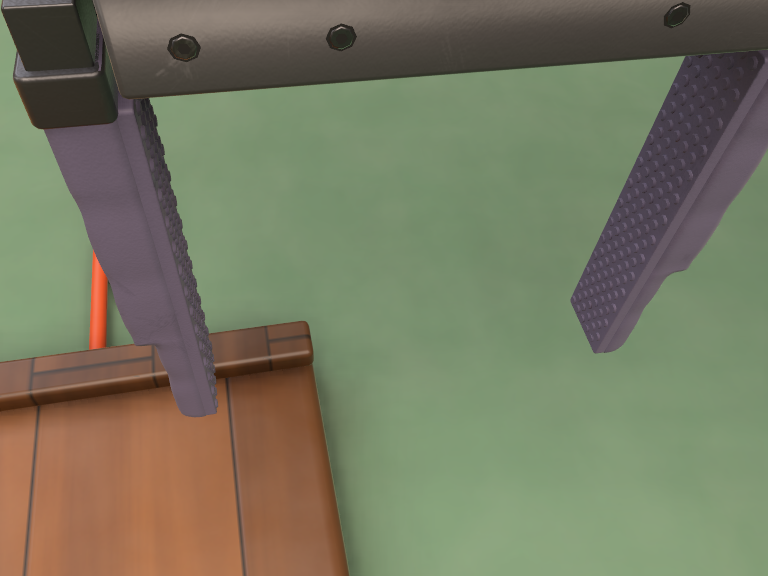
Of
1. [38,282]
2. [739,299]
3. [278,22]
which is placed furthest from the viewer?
[739,299]

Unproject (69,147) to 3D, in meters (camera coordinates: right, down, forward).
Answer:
(-0.058, -0.026, 0.128)

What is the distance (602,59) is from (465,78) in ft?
1.286

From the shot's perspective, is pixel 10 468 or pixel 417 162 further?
pixel 417 162

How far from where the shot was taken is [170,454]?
29.3 centimetres

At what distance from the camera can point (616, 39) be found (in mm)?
121

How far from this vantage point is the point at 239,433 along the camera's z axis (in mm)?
300

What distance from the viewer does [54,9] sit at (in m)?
0.108

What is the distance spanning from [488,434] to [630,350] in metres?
0.095

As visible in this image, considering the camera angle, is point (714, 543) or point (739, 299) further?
point (739, 299)

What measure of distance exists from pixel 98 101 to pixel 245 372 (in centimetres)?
20.6

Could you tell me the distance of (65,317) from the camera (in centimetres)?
35.8

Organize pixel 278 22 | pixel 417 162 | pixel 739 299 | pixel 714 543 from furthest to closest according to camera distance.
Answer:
pixel 417 162
pixel 739 299
pixel 714 543
pixel 278 22

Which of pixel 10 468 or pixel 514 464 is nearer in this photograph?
pixel 10 468

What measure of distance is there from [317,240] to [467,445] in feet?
0.479

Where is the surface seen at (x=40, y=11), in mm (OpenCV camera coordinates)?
(-53, -43, 108)

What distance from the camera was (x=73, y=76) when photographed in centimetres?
11.6

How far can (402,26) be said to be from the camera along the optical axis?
110 millimetres

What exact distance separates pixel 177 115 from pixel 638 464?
346 millimetres

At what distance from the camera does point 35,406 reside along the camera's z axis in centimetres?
30.2

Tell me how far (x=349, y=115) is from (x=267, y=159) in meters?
0.068

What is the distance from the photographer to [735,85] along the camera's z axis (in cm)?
15.8

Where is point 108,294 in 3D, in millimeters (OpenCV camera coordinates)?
(-146, 3, 369)
